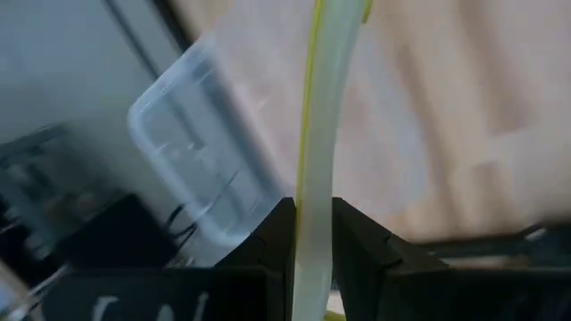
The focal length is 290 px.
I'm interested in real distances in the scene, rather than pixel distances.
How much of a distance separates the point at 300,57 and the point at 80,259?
2.094 metres

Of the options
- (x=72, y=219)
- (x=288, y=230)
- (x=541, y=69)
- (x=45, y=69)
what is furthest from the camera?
(x=72, y=219)

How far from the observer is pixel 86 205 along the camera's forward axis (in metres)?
2.318

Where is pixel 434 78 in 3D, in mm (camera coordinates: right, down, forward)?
(153, -89, 301)

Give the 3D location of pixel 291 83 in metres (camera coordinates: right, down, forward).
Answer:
(0.004, -0.102, 0.369)

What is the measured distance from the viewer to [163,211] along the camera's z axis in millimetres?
2181

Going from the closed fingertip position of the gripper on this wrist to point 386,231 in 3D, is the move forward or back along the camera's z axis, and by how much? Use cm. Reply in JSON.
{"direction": "back", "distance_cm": 3.3}

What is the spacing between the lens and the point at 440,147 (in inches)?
13.07

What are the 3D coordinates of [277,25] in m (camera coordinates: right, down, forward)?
(-0.013, -0.164, 0.342)

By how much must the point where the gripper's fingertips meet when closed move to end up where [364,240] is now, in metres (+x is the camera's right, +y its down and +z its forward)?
(0.009, 0.000, -0.038)

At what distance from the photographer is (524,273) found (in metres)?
0.035

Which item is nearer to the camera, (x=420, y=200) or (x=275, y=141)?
(x=420, y=200)

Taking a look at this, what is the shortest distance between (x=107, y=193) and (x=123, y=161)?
510mm

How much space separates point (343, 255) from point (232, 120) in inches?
14.76

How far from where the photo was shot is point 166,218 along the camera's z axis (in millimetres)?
2201

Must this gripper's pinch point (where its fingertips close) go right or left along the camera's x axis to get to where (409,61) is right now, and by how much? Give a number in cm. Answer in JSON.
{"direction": "right", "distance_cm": 11.9}

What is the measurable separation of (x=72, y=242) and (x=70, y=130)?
35.20 inches

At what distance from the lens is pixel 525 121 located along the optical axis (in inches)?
11.27

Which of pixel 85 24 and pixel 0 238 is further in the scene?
pixel 0 238

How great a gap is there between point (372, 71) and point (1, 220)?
2.956 m

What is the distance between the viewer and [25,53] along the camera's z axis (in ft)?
6.410

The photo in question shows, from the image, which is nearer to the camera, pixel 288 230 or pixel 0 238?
pixel 288 230

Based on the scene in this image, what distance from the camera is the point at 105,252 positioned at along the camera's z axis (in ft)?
6.229

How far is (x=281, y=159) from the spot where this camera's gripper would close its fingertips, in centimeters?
32.8

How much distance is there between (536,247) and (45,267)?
317.5 cm

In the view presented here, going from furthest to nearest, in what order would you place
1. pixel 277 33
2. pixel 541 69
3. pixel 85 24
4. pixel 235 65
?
pixel 85 24
pixel 235 65
pixel 277 33
pixel 541 69

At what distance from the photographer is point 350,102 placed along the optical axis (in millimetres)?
350
